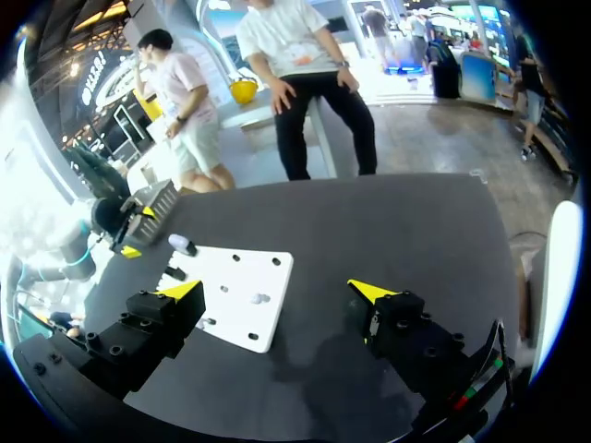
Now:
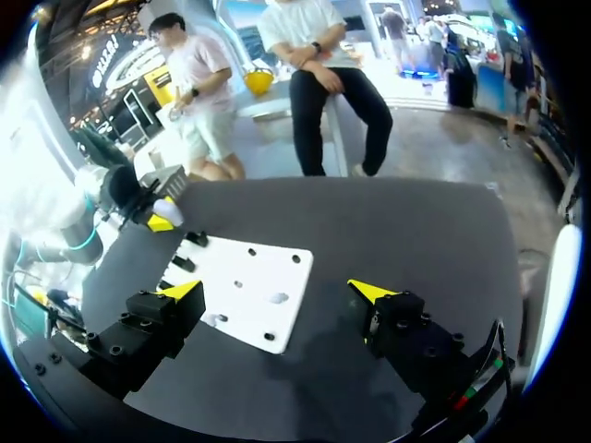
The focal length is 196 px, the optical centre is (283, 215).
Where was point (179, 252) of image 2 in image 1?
[171, 263]
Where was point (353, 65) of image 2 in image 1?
[333, 69]
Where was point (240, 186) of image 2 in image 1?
[228, 196]
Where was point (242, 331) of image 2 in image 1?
[228, 333]
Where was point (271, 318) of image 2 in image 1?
[254, 319]
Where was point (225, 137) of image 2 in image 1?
[211, 148]
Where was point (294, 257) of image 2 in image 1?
[274, 259]
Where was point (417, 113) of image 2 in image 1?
[404, 108]
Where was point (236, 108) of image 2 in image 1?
[221, 119]
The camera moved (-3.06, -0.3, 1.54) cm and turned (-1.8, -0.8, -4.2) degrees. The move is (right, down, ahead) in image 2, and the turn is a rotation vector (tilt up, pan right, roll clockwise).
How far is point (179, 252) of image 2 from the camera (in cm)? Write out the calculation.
In image 1: (171, 263)
Lens distortion: too large to triangulate
Estimated depth ≈ 39.0 cm
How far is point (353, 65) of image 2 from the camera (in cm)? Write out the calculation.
In image 1: (333, 69)
Lens distortion: too large to triangulate
Estimated depth ≈ 73.7 cm
